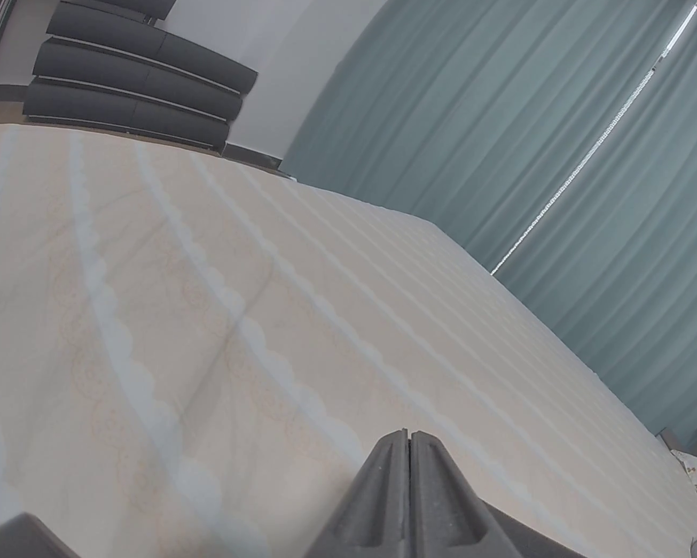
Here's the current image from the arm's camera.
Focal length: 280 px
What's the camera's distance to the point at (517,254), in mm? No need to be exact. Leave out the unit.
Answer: 1153
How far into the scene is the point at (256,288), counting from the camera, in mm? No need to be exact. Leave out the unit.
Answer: 215
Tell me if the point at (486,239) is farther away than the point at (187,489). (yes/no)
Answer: Yes
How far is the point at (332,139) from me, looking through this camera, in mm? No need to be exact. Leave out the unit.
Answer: 1773
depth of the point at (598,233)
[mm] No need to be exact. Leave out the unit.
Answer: 923
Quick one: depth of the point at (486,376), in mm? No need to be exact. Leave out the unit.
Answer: 288
